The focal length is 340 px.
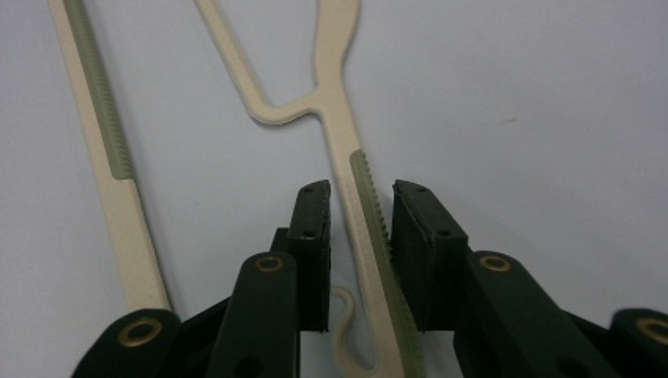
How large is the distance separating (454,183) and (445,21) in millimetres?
71

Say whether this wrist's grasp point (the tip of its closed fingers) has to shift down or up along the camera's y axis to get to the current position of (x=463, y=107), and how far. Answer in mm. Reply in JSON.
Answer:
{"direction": "up", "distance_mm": 36}

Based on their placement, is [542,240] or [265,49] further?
[265,49]

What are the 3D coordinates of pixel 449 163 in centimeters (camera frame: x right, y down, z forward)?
(4.0, -0.9, 11.7)

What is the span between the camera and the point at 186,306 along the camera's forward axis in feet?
0.298

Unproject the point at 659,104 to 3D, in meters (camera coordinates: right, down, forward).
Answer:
(0.115, -0.030, 0.120)

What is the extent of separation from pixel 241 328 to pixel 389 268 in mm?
47

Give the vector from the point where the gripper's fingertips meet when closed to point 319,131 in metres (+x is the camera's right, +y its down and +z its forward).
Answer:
(-0.014, -0.027, 0.013)

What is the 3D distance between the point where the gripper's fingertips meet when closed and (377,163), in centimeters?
1.6

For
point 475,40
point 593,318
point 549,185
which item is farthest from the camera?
point 475,40

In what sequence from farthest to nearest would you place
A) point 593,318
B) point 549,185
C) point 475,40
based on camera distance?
point 475,40
point 549,185
point 593,318

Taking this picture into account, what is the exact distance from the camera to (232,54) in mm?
137

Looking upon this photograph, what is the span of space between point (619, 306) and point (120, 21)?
0.211 m

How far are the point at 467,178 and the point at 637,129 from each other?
62 millimetres

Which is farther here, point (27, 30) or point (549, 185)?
point (27, 30)

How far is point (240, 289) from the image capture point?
0.061 m

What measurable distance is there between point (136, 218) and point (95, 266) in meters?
0.018

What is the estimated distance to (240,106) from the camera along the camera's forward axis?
13.0cm

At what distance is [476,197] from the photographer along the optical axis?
0.112 metres

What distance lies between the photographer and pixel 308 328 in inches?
3.01

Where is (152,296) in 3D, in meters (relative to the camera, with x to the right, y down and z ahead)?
(-0.048, 0.029, 0.090)

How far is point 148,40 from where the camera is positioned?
14.3 centimetres

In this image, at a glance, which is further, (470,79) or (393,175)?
(470,79)

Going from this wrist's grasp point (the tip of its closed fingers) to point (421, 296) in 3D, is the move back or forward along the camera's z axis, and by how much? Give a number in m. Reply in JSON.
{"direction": "back", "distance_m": 0.037}

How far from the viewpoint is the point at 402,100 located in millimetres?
127

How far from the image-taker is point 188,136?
0.127 metres

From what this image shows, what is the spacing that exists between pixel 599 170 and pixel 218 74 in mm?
142
